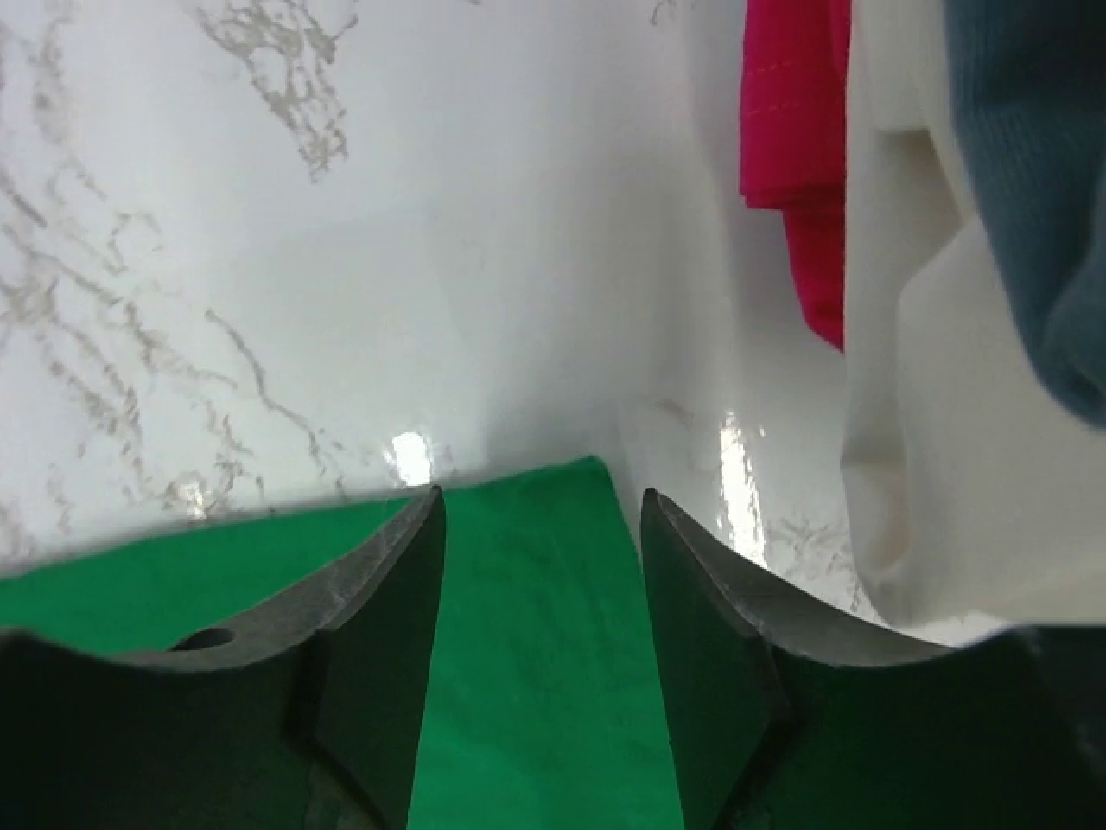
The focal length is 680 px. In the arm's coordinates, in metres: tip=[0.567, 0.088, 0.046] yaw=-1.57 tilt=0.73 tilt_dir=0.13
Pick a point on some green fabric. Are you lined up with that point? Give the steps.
Green fabric: pixel (543, 727)
Spot straight below the gripper: (552, 484)
Error right in the image ~ -0.003 m
Error up in the image ~ -0.071 m
Image right, in the arm's axes = (cos(yaw), sin(yaw)) = (cos(-1.57), sin(-1.57)) = (0.001, -1.000)
Image up, in the arm's axes = (-sin(yaw), cos(yaw)) = (1.000, 0.001)
Move = error right * image right + error up * image up = -0.003 * (0.001, -1.000) + (-0.071) * (1.000, 0.001) = (-0.071, 0.003) m
Target = tip + move = (0.567, 0.088) + (-0.071, 0.003) = (0.496, 0.091) m
Distance to move = sqrt((-0.071)**2 + 0.003**2) = 0.071 m
Lined up (within 0.02 m)? 0.071 >= 0.02, so no
